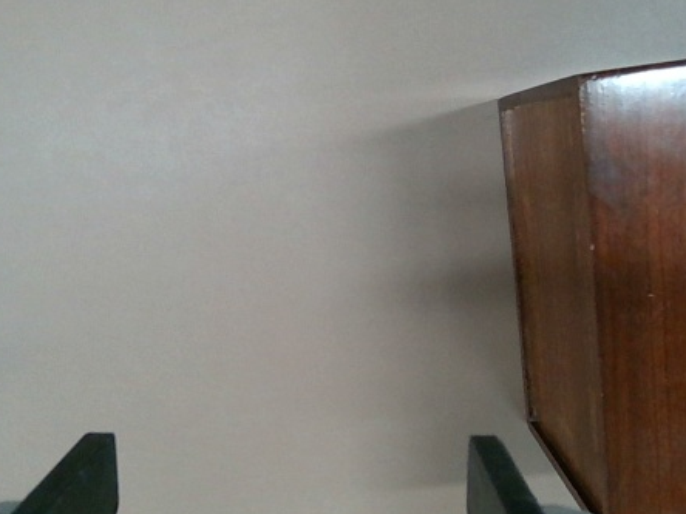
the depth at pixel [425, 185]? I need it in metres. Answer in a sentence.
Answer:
From where the picture was taken, pixel [425, 185] is about 0.60 metres away.
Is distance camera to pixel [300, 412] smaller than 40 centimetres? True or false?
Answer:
false
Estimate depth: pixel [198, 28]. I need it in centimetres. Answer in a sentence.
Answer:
Pixel [198, 28] has a depth from the camera of 58 centimetres.
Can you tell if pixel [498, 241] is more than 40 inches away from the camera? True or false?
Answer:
false
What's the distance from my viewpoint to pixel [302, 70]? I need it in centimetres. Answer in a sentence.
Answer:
The distance between the lens and pixel [302, 70] is 58 centimetres.
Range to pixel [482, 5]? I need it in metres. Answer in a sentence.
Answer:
The range from the camera to pixel [482, 5] is 0.57 metres.
